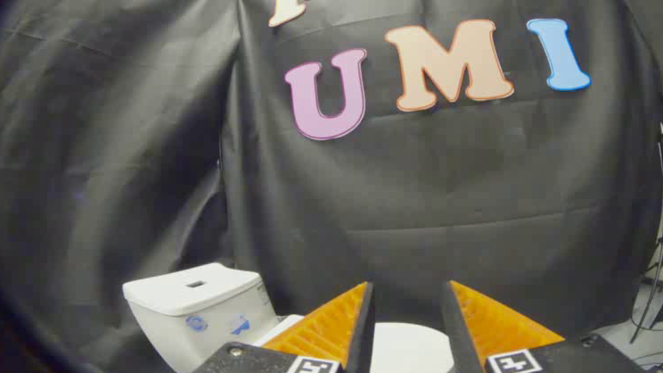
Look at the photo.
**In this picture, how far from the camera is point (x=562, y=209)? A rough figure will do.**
approx. 614 mm

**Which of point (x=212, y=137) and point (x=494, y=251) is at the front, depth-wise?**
point (x=494, y=251)

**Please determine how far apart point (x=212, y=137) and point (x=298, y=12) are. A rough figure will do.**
approx. 658 mm

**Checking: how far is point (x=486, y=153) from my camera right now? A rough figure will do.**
approx. 706 mm

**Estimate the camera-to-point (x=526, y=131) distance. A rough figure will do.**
approx. 659 mm

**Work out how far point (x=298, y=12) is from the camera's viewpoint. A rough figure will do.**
approx. 971 mm

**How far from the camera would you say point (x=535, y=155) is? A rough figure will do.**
approx. 650 mm

